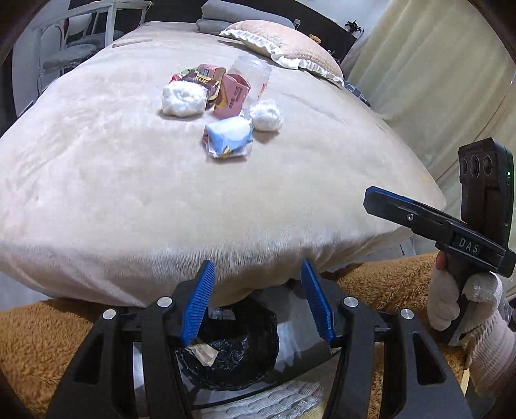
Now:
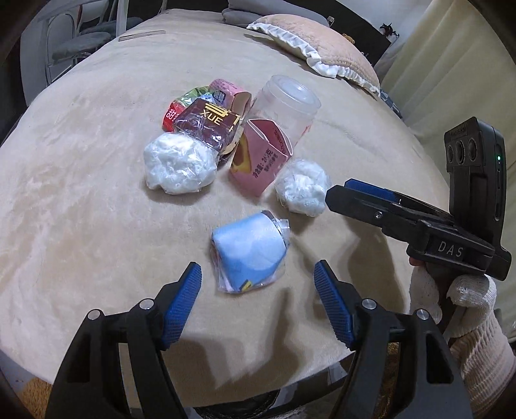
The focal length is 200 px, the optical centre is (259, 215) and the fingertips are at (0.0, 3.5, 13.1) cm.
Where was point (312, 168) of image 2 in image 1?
[267, 101]
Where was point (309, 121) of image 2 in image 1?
[265, 80]
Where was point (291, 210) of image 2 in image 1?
[255, 125]
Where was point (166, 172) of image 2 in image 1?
[176, 99]
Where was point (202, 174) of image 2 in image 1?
[198, 100]
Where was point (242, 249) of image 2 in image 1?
[224, 128]
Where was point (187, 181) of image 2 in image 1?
[189, 104]
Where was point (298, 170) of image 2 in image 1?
[258, 103]
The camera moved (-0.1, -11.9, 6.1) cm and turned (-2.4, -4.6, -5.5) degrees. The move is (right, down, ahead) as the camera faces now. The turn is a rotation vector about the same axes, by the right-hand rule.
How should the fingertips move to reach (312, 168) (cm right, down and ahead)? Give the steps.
Same point in image 1: (267, 101)
Lens distortion: too large to triangulate
Estimated depth ≈ 16.9 cm
Right of the camera ≈ 4.6 cm
Down from the camera ≈ -4.2 cm
From the fingertips = (right, down, depth) − fingertips = (4.6, -4.2, 16.9) − (0.0, 3.5, 13.1) = (4.6, -7.7, 3.8) cm
Would the fingertips close on that exact spot? no
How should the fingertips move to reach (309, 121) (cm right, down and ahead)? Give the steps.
Same point in image 1: (265, 80)
Lens distortion: too large to triangulate
Estimated depth ≈ 18.3 cm
Right of the camera ≈ 5.1 cm
Down from the camera ≈ -9.6 cm
From the fingertips = (right, down, depth) − fingertips = (5.1, -9.6, 18.3) − (0.0, 3.5, 13.1) = (5.1, -13.1, 5.2) cm
Would the fingertips close on that exact spot? no
